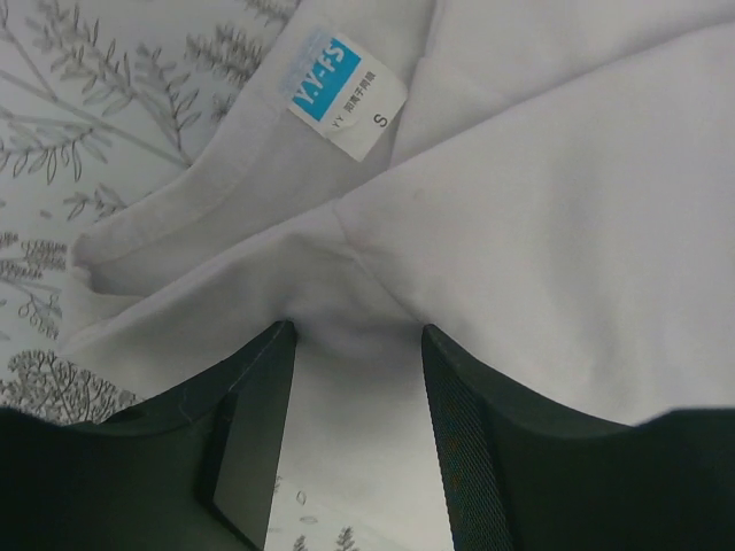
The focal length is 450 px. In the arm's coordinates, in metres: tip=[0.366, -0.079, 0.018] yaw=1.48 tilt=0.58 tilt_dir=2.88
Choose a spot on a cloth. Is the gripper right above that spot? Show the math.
Cloth: at (557, 234)
Spot straight below the gripper: (353, 332)
Error right in the image ≈ 0.067 m
Error up in the image ≈ 0.032 m
Image right, in the arm's axes = (cos(yaw), sin(yaw)) = (cos(1.48), sin(1.48)) = (0.091, 0.996)
Image up, in the arm's axes = (-sin(yaw), cos(yaw)) = (-0.996, 0.091)
Move = error right × image right + error up × image up = 0.067 × (0.091, 0.996) + 0.032 × (-0.996, 0.091) = (-0.026, 0.070) m
New position = tip + move = (0.366, -0.079) + (-0.026, 0.070) = (0.340, -0.009) m
Distance to move = √((-0.026)² + 0.070²) = 0.075 m
Lined up (within 0.02 m)? 0.075 ≥ 0.02, so no
